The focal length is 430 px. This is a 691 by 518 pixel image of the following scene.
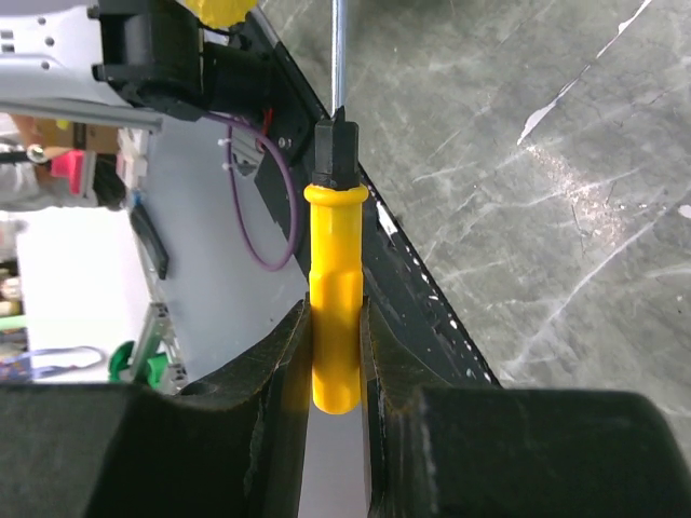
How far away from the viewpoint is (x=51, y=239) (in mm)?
2286

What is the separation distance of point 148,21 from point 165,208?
43.0 centimetres

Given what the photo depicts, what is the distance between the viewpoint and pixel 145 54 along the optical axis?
0.326m

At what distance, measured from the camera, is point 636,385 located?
20.2cm

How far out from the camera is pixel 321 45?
0.374 meters

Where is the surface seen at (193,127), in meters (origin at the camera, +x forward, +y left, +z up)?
(0.596, 0.226, 0.181)

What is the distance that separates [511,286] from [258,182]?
0.307 m

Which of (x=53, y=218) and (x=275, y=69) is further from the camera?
(x=53, y=218)

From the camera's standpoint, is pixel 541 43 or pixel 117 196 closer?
pixel 541 43

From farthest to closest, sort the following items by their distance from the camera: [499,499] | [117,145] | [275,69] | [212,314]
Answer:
1. [117,145]
2. [212,314]
3. [275,69]
4. [499,499]

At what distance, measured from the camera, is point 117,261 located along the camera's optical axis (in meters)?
2.330

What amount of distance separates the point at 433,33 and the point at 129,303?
7.817ft

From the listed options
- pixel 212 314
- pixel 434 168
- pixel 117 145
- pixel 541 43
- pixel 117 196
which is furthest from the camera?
pixel 117 196

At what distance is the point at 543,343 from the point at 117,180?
1408 mm

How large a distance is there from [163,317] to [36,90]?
1.539 ft

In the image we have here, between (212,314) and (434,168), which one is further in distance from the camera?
(212,314)

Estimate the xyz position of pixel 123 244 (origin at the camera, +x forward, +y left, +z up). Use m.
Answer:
(2.374, 1.296, 0.069)

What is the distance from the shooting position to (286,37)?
415 mm

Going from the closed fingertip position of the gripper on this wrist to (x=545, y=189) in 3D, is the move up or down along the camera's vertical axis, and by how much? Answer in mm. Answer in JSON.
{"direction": "up", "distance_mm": 55}

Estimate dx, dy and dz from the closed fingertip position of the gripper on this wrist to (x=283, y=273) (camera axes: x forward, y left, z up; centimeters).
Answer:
(28.9, 6.7, 0.1)

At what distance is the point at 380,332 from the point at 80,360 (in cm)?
242.5

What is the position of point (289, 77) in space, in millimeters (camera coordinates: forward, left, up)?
(406, 62, 172)

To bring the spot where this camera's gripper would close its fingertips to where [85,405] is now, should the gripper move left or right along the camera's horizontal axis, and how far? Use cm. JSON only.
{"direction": "left", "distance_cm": 1.6}

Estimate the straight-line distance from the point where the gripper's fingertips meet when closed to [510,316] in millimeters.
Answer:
141

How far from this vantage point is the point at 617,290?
0.676 feet

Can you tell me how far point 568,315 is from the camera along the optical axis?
225 millimetres

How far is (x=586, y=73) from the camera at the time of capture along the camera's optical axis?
0.693 feet
